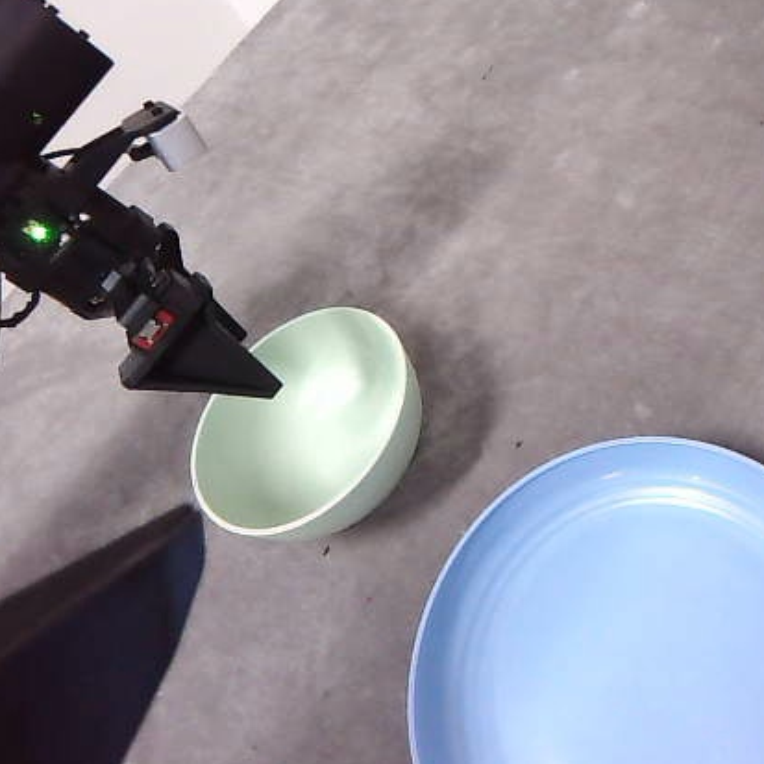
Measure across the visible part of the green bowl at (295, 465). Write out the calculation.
True span ≈ 13.4 cm
Edge pixels: (230, 530), (393, 331)
Span in pixels = sqrt((393 - 230)^2 + (530 - 331)^2) = 257 px
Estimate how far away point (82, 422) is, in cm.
61.2
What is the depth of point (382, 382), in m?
0.49
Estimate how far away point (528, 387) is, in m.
0.46
